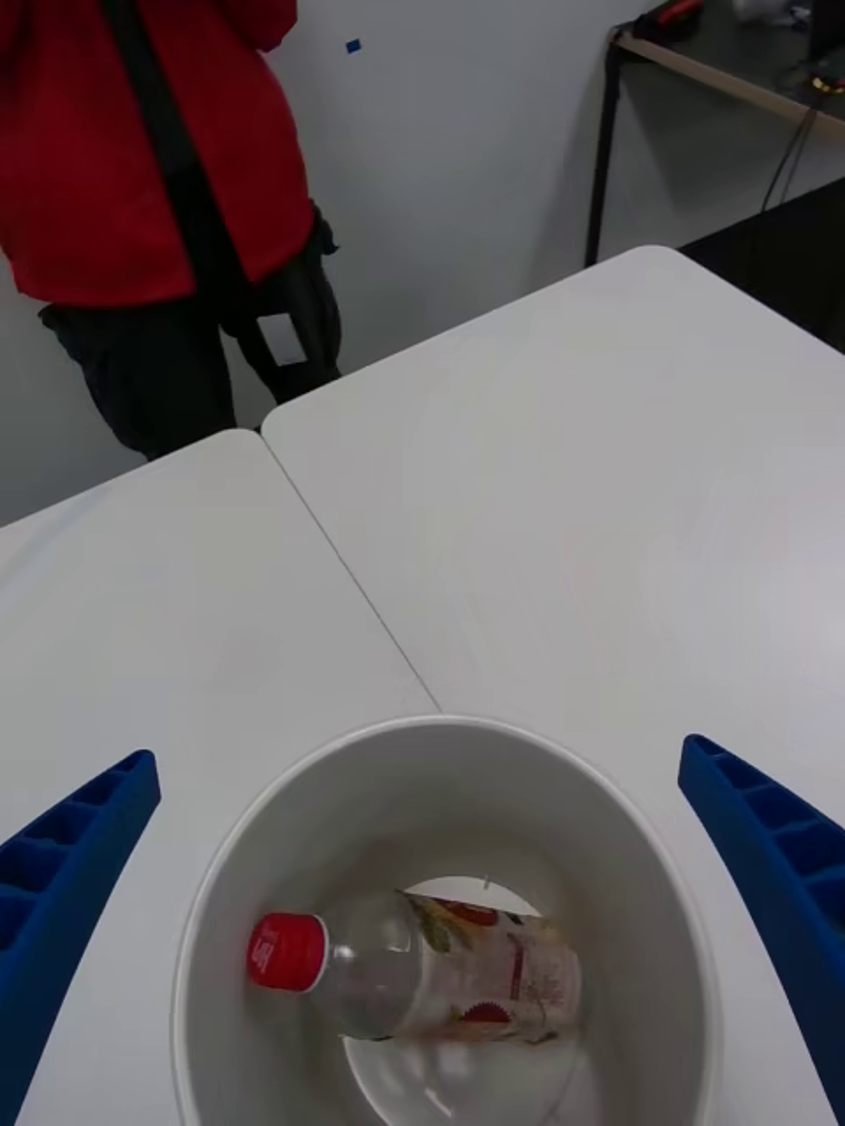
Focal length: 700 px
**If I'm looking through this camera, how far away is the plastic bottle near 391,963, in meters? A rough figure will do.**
Close to 0.33 m.

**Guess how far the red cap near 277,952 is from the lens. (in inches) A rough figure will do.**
The camera is 13 in from the red cap near 277,952.

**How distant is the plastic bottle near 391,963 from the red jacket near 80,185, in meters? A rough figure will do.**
About 0.89 m, straight-line.

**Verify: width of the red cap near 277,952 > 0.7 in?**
Yes.

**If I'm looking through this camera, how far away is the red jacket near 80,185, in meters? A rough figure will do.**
The depth is 0.81 m.

